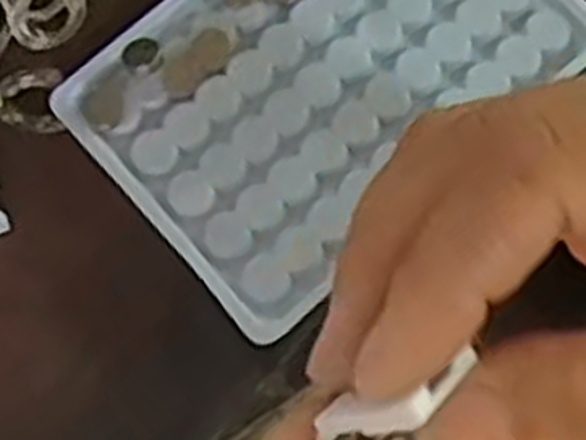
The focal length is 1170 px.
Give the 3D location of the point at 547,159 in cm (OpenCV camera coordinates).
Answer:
(3.9, -0.9, 18.0)

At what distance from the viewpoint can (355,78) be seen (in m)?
0.327

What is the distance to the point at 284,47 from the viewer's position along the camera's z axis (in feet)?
1.084

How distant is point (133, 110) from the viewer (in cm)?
33.0

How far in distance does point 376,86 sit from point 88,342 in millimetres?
106

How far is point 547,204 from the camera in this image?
0.180 m

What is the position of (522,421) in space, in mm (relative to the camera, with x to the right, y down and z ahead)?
(38, 33, 193)

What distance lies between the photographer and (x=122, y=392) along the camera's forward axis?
320 mm

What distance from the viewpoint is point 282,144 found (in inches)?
12.85

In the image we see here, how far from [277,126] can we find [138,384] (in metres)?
0.080

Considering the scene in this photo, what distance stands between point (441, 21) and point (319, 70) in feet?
0.122

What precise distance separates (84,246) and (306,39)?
0.086 metres

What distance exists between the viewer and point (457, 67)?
32.4 cm

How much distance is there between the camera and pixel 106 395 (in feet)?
1.052

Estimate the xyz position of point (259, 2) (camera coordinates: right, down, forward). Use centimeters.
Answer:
(-0.9, -6.2, 33.3)

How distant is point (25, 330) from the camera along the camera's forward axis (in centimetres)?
32.8

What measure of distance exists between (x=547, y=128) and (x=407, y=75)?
14.4 centimetres

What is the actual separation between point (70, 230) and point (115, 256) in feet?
0.050
